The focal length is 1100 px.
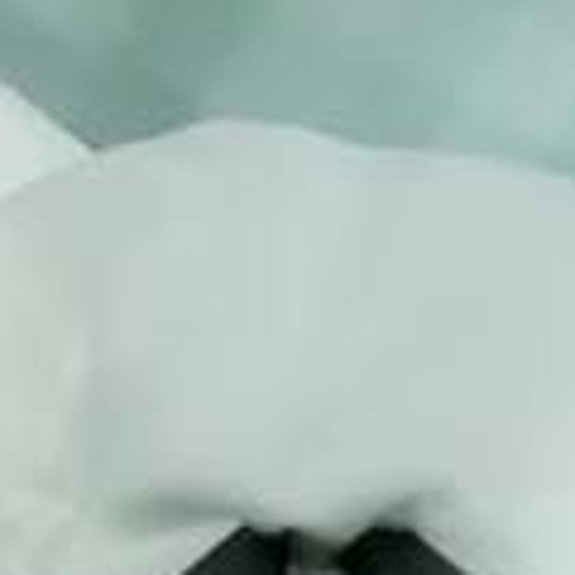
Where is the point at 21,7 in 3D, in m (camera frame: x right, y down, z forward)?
(-0.102, -0.108, 0.428)

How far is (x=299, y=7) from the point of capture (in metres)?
0.43

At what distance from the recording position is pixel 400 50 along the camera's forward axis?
0.43 metres

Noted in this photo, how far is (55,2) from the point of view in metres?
0.43

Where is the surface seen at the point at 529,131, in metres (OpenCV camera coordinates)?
(0.095, -0.061, 0.432)

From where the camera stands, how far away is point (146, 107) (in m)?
0.43

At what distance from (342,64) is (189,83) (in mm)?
60

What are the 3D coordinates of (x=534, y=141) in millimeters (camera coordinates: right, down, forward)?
(97, -57, 432)

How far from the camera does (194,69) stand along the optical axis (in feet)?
1.41

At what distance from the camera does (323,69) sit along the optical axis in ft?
1.42

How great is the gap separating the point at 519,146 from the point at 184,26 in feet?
0.46

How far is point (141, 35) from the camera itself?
428mm

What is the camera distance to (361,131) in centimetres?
43.0

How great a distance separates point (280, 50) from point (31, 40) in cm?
9.6

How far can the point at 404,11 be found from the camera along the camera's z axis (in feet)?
1.42
